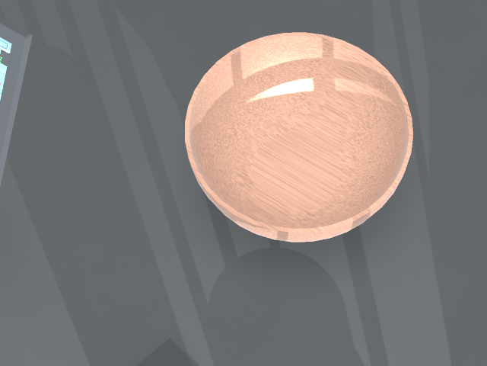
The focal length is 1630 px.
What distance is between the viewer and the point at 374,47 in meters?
1.24

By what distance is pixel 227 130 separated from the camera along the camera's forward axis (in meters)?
1.19

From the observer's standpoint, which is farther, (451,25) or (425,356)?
(451,25)

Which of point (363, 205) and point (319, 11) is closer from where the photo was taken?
point (363, 205)

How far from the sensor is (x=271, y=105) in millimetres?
1202

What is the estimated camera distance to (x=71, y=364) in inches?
44.33

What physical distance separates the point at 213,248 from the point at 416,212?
149mm

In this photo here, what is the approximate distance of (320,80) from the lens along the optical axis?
1195 mm

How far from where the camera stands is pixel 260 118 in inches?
47.30

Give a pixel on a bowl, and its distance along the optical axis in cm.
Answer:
(298,136), 120.2 cm

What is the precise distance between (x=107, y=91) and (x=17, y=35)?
0.621 ft

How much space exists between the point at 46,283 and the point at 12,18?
0.738 ft

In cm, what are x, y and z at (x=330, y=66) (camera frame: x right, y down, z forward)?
(6.3, -8.4, 118.7)

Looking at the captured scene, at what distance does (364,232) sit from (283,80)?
0.419 ft

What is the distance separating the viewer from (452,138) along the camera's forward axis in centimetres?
120.4

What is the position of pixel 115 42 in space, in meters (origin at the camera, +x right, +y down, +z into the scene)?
(-0.098, -0.107, 1.245)

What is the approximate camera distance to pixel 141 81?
1228 mm
